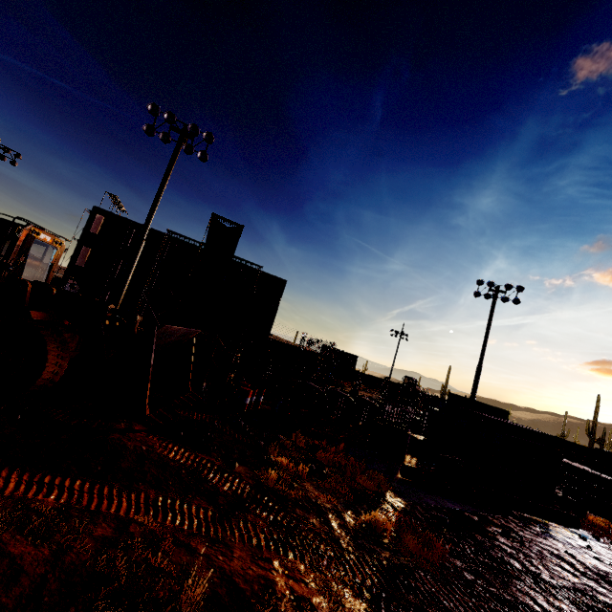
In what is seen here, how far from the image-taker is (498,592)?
573 cm

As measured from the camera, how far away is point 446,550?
6.90 metres

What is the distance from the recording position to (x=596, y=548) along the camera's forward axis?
9734mm

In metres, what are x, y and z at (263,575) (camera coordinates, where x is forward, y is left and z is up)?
(4.27, 0.59, -3.76)

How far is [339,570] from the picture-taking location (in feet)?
16.4

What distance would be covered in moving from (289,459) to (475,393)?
16328 mm

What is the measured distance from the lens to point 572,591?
664 cm

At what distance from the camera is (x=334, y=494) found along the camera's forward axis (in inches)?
308

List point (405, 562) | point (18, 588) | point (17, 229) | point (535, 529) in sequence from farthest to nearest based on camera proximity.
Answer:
1. point (535, 529)
2. point (17, 229)
3. point (405, 562)
4. point (18, 588)

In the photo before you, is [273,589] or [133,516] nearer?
[273,589]

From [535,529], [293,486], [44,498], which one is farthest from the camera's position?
[535,529]

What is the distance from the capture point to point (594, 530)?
11.3 metres

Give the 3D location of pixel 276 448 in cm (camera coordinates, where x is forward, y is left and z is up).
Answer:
(943, 90, -438)

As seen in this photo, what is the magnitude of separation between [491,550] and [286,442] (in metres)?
5.99

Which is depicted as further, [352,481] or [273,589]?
[352,481]

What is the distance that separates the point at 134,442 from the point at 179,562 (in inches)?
135

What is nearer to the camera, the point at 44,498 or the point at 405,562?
the point at 44,498

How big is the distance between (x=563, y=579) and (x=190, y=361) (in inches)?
456

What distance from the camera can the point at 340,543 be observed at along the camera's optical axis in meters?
5.79

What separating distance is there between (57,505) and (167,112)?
14.2 metres

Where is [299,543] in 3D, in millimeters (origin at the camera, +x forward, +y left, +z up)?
(5410, 110, -4201)

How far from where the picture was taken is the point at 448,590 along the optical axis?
5355 mm

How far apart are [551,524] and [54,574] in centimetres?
1429
